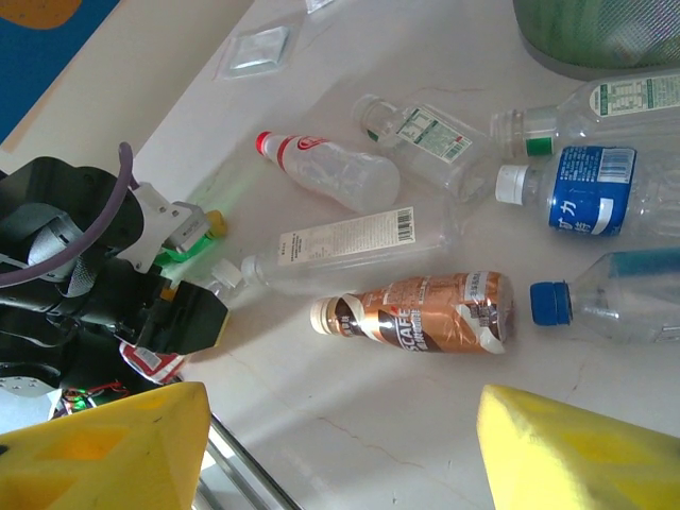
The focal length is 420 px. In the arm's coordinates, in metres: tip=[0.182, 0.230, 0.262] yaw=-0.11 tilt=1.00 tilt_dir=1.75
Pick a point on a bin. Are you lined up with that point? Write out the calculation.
Bin: at (607, 33)
Going straight down, the gripper lands at: (482, 448)
Gap right in the picture ≈ 0.145 m
Gap up in the picture ≈ 0.297 m
Picture right, in the arm's axes = (cos(yaw), sin(yaw)) = (cos(-0.11), sin(-0.11)) = (0.994, -0.110)
Picture up, in the arm's axes = (-sin(yaw), cos(yaw)) = (0.110, 0.994)
Move = gap right × picture right + gap up × picture up = 0.145 × (0.994, -0.110) + 0.297 × (0.110, 0.994) = (0.177, 0.279) m
Target = tip + move = (0.182, 0.230) + (0.177, 0.279) = (0.359, 0.509) m
Length of the move = √(0.177² + 0.279²) = 0.330 m
Lined up (within 0.02 m)? 0.330 ≥ 0.02, so no
